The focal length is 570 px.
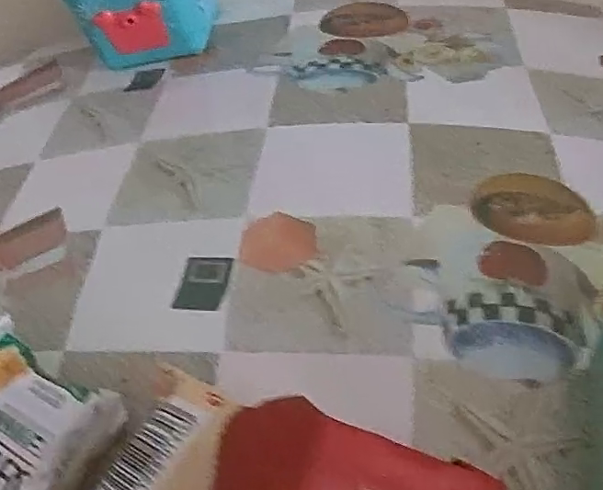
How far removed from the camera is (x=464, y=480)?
130 millimetres

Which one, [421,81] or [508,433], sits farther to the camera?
[421,81]

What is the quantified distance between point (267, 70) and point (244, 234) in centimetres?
12.6

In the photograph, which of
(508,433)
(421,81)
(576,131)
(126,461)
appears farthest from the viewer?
(421,81)

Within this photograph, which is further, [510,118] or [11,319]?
[510,118]

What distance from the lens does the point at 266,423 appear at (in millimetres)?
132

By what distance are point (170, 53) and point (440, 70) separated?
6.24 inches

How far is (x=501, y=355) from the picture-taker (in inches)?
7.07

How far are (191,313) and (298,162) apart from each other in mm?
87

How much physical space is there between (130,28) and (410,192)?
200mm

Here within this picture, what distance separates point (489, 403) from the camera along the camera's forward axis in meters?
0.169

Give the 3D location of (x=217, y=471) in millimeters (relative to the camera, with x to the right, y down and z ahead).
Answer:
(-21, 56, 131)

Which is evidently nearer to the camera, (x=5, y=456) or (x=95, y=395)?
(x=5, y=456)

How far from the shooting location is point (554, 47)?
30.0 centimetres

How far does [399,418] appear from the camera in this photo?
170 mm

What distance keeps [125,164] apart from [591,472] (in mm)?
242

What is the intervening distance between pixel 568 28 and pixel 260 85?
194mm

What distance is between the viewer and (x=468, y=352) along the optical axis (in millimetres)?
182

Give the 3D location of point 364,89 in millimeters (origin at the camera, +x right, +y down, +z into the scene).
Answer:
(32, -82, 285)

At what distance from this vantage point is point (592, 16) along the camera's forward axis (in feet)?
1.051

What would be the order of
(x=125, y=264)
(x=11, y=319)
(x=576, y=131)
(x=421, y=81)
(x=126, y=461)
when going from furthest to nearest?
(x=421, y=81), (x=576, y=131), (x=125, y=264), (x=11, y=319), (x=126, y=461)

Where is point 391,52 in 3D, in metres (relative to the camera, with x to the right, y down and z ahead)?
(0.050, -0.111, 0.306)

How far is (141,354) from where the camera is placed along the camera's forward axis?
19.9cm
